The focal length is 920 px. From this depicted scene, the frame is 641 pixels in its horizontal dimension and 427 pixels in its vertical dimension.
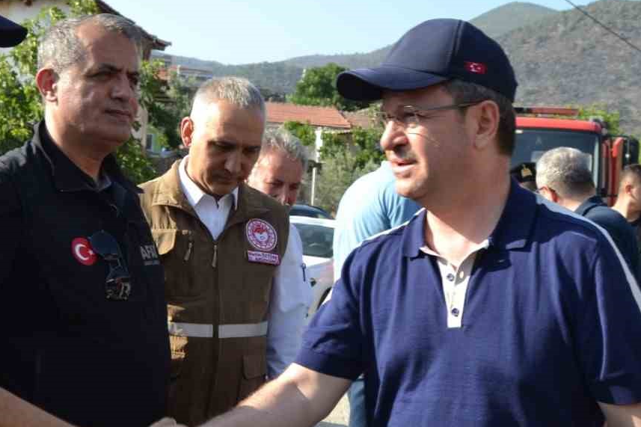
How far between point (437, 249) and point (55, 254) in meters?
0.99

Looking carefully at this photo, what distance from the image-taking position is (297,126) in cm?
4463

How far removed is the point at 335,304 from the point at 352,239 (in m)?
2.33

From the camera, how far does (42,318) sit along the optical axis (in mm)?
2354

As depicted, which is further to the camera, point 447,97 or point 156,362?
point 156,362

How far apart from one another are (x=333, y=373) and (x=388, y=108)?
0.68 m

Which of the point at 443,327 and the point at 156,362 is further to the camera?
the point at 156,362

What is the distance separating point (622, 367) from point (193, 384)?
65.1 inches

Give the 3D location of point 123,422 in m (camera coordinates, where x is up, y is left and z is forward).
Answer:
(-0.58, 0.54, 2.48)

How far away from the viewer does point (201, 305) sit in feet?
10.4

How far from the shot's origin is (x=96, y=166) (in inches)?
107

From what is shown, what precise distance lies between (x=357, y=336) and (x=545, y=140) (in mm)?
12015

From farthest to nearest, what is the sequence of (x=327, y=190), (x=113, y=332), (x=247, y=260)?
(x=327, y=190) → (x=247, y=260) → (x=113, y=332)

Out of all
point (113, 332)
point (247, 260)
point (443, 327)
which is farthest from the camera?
point (247, 260)

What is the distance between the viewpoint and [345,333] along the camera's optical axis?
2.30 m

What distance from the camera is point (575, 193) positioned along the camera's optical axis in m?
5.77

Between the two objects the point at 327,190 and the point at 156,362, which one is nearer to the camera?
the point at 156,362

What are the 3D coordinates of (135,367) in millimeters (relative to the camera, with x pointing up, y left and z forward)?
(-425, 509, 2488)

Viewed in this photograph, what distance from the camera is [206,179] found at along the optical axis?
130 inches

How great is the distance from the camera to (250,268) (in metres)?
3.36

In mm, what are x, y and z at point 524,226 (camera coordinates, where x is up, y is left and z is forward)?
(-29, -453, 2089)

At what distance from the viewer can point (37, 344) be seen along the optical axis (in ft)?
7.68

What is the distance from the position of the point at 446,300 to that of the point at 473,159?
1.11ft
